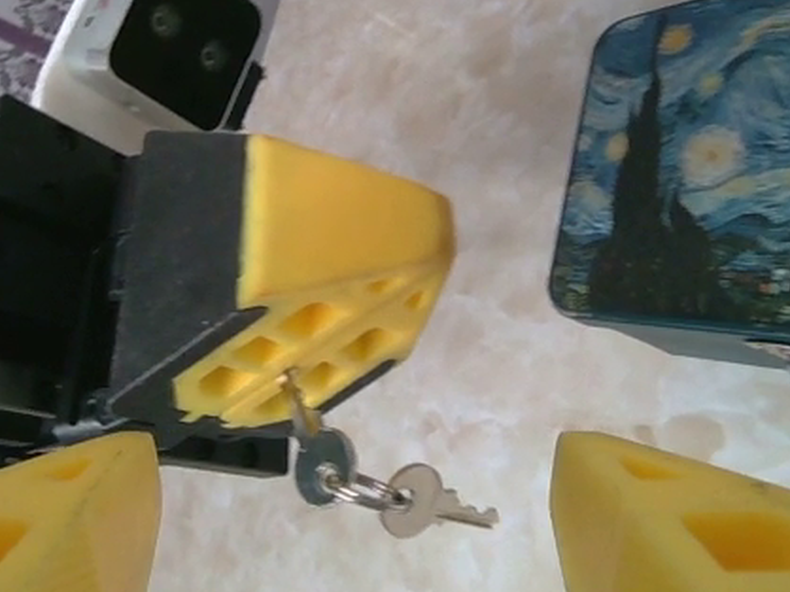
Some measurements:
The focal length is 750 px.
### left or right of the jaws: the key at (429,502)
right

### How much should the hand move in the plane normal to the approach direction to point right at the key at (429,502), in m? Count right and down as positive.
0.014, 0.041

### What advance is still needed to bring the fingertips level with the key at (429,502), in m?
0.031

